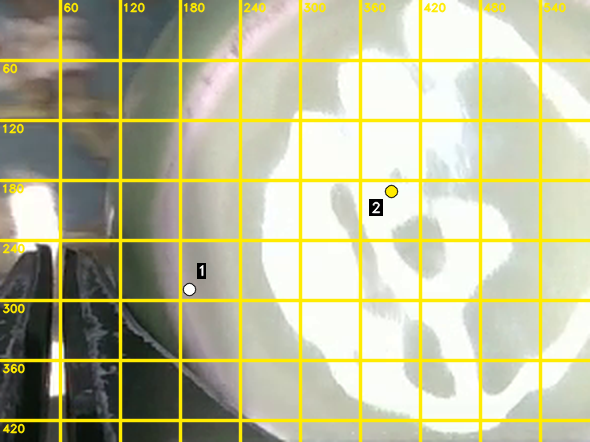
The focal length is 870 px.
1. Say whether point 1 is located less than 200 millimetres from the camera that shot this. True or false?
True.
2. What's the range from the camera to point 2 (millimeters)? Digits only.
125
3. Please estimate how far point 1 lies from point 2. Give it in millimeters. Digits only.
31
